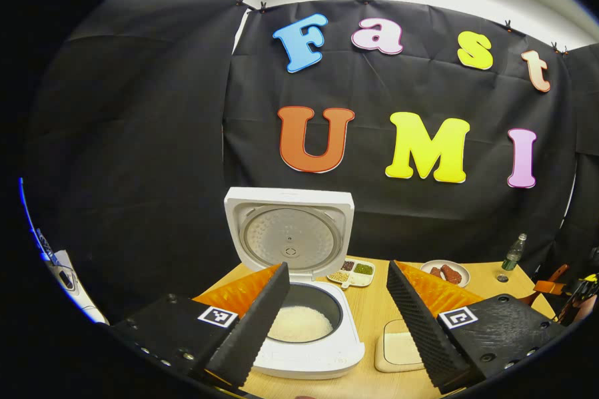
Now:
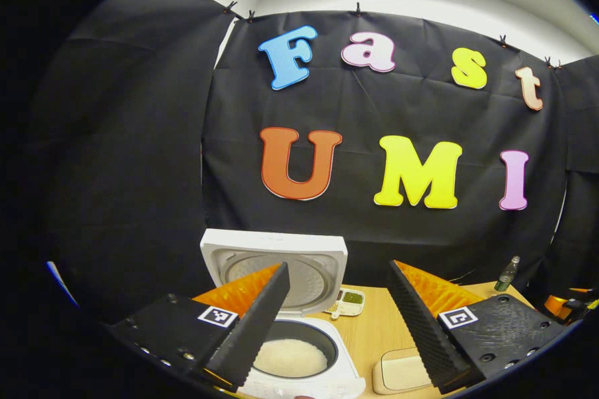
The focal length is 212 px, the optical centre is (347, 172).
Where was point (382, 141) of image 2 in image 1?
[393, 117]
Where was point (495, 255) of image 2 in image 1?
[504, 232]
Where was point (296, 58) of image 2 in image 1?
[309, 44]
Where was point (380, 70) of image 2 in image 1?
[389, 53]
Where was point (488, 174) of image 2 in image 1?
[496, 151]
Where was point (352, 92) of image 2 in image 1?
[363, 73]
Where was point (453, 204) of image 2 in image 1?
[462, 178]
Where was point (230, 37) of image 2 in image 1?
[244, 27]
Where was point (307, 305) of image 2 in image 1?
[318, 266]
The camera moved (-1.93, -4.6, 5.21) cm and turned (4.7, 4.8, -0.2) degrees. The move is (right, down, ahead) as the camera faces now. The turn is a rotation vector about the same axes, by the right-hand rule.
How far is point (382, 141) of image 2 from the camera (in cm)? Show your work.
Match in image 1: (393, 117)
Lens distortion: too large to triangulate
Estimated depth ≈ 78.9 cm
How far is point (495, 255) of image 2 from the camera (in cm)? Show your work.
Match in image 1: (504, 232)
Lens distortion: too large to triangulate
Estimated depth ≈ 71.1 cm
